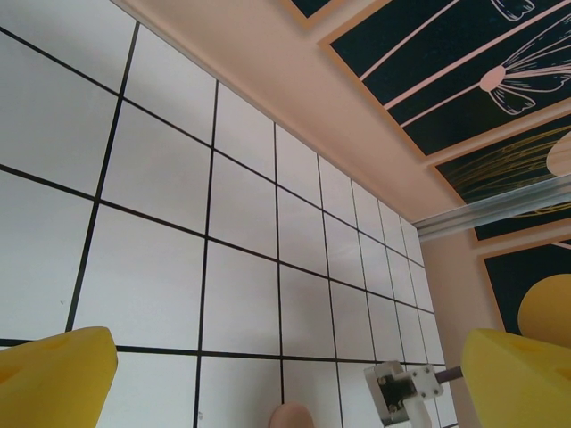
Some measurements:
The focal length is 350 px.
The spot at pixel 50,265 sits 8.6 inches from the camera.
The distance from the camera to the spot at pixel 128,116 is 11.8 inches.
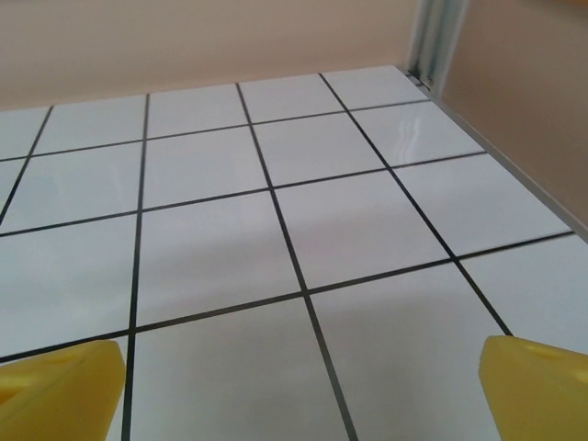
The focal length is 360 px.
The spot at pixel 158,335 sits 7.8 inches from the camera.
The distance from the camera to the spot at pixel 331,265 is 9.1 inches.
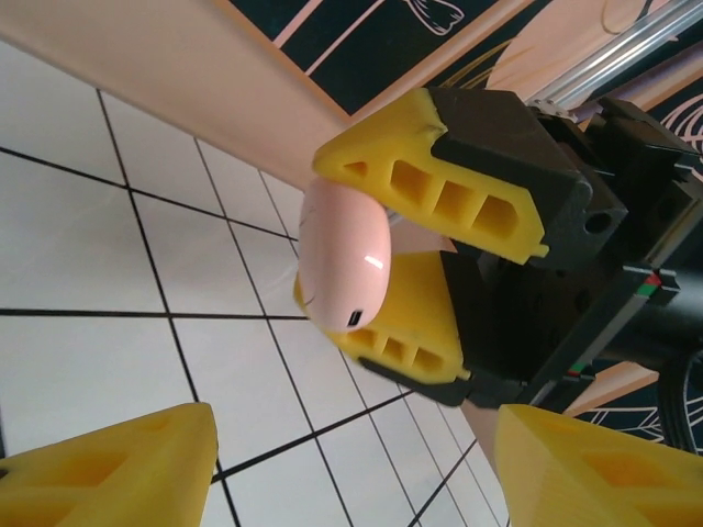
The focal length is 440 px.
The spot at pixel 38,176 sits 9.6 inches from the camera.
The distance from the camera to the spot at pixel 612,458 is 2.6 inches.
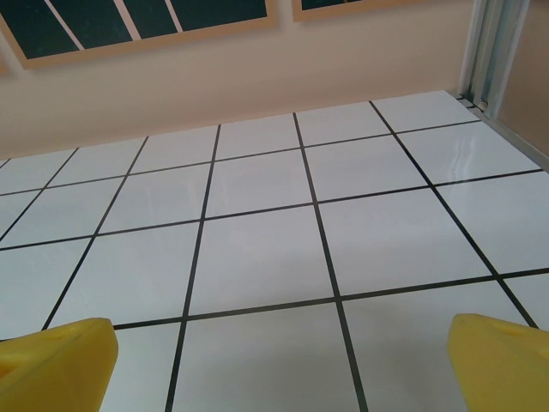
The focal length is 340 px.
The spot at pixel 191,233 sits 11.2 inches from the camera.
The distance from the camera to the spot at pixel 171,379 is 7.4 inches.
